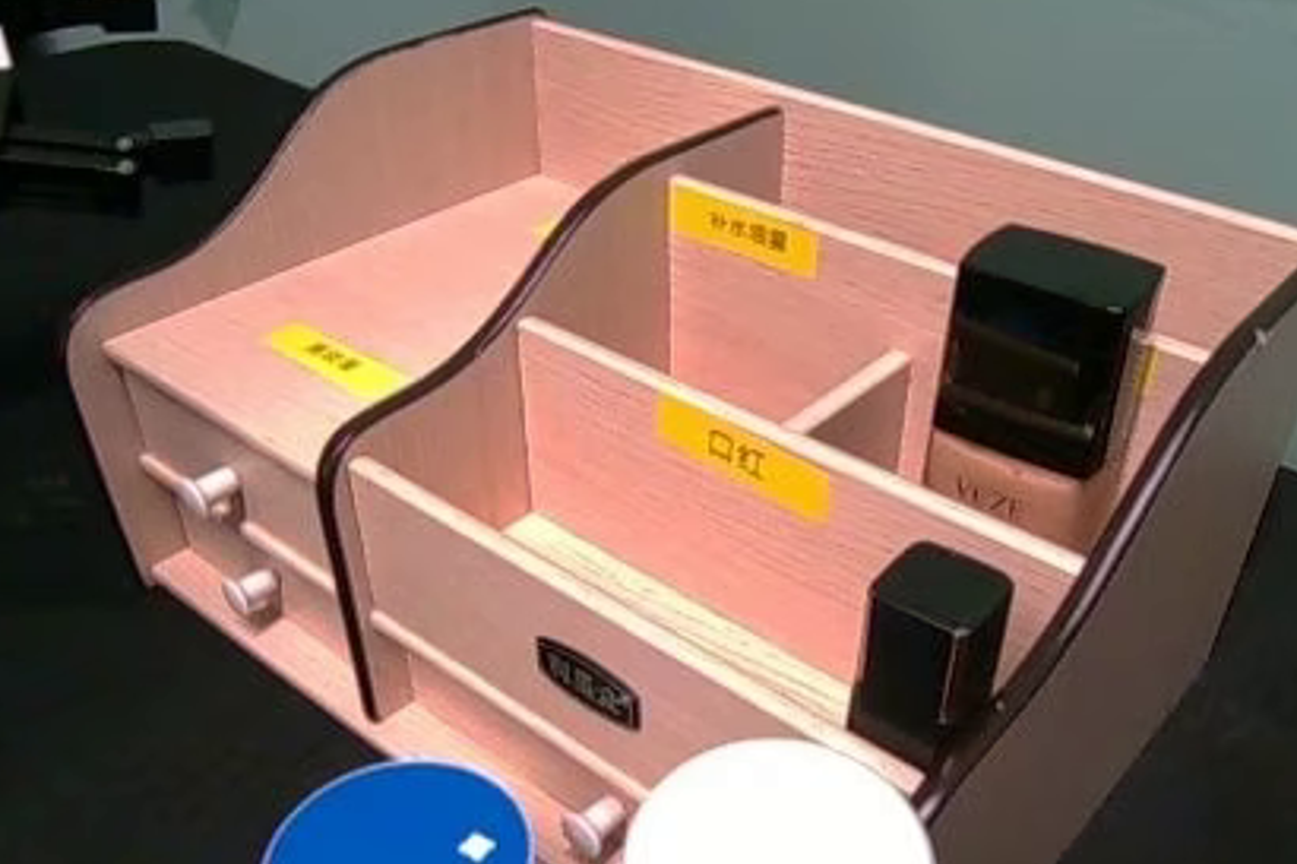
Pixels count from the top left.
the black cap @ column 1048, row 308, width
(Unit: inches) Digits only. 1.4
